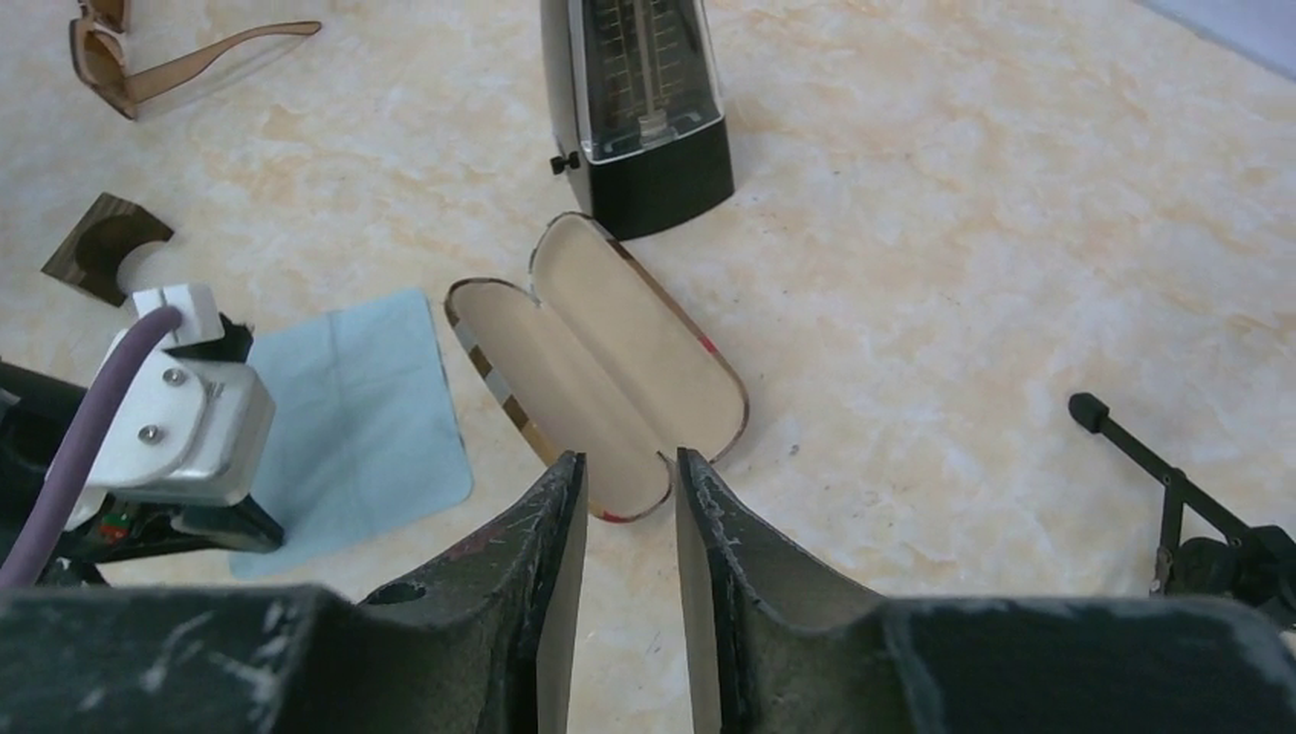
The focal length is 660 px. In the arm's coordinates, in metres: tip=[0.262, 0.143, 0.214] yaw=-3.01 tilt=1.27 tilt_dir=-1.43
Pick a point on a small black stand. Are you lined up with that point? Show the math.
Small black stand: at (1240, 569)
Where the gripper would land if lowered straight down: (654, 569)
Gap right in the picture ~ 0.219 m
Gap up in the picture ~ -0.013 m
Picture right, in the arm's axes = (cos(yaw), sin(yaw)) = (cos(-3.01), sin(-3.01)) = (-0.991, -0.131)
Picture up, in the arm's axes = (-sin(yaw), cos(yaw)) = (0.131, -0.991)
Move = gap right * picture right + gap up * picture up = 0.219 * (-0.991, -0.131) + (-0.013) * (0.131, -0.991) = (-0.219, -0.016) m
Goal = tip + move = (0.262, 0.143) + (-0.219, -0.016) = (0.043, 0.127) m
Length of the move = sqrt((-0.219)**2 + (-0.016)**2) = 0.220 m
Lined up (within 0.02 m)? 0.220 >= 0.02, so no
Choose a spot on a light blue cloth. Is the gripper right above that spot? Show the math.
Light blue cloth: at (362, 470)
Where the gripper would land if lowered straight down: (654, 569)
Gap right in the picture ~ -0.159 m
Gap up in the picture ~ 0.053 m
Picture right, in the arm's axes = (cos(yaw), sin(yaw)) = (cos(-3.01), sin(-3.01)) = (-0.991, -0.131)
Picture up, in the arm's axes = (-sin(yaw), cos(yaw)) = (0.131, -0.991)
Move = gap right * picture right + gap up * picture up = -0.159 * (-0.991, -0.131) + 0.053 * (0.131, -0.991) = (0.165, -0.032) m
Goal = tip + move = (0.262, 0.143) + (0.165, -0.032) = (0.427, 0.111) m
Length of the move = sqrt(0.165**2 + (-0.032)**2) = 0.168 m
Lined up (within 0.02 m)? 0.168 >= 0.02, so no
